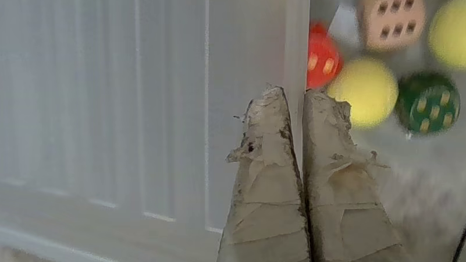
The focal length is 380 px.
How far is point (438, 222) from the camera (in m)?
0.467
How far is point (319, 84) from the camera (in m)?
0.349
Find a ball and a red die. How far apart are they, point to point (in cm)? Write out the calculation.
Ball: at (368, 89), depth ≈ 34.9 cm
Red die: at (322, 57), depth ≈ 34.1 cm
Gap across the image ≈ 5.3 cm
Depth gap = 34.9 - 34.1 = 0.8 cm
Total distance = sqrt(gap across the image^2 + depth gap^2) = sqrt(5.3^2 + 0.8^2) = 5.4 cm
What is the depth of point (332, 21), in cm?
37.5
